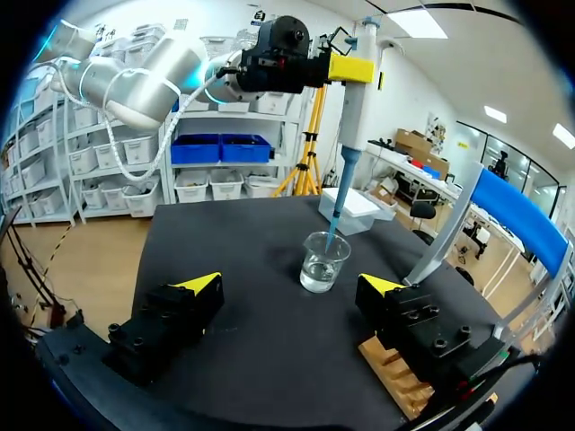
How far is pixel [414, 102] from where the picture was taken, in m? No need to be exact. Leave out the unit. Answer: 2.6
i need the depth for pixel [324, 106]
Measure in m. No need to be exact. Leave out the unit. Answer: 2.1
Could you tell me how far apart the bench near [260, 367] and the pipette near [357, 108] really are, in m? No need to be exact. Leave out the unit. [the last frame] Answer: 0.3
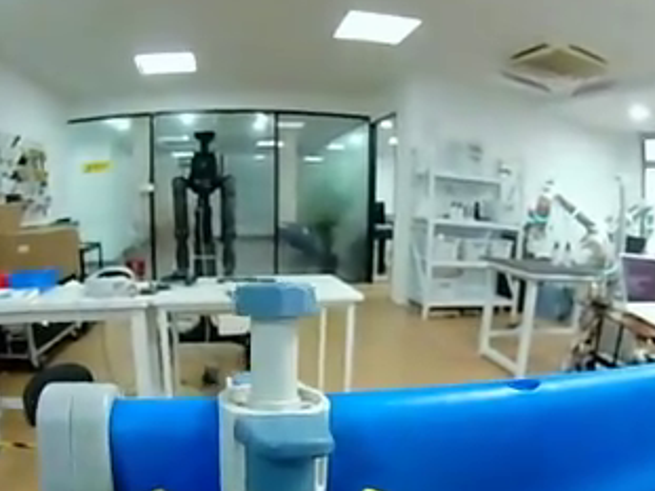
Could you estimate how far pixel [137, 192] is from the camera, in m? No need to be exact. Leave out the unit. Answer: 5.3
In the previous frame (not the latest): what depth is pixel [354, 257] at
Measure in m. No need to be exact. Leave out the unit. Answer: 0.4
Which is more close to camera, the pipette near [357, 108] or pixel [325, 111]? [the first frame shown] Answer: pipette near [357, 108]
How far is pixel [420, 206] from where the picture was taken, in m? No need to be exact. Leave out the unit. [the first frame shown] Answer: 1.3
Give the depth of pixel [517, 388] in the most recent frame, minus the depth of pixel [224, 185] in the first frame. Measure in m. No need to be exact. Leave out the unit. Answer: -1.4
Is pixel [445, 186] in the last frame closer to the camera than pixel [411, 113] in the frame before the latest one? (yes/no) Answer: No.
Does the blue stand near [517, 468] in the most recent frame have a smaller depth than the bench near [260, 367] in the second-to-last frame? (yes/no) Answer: Yes.
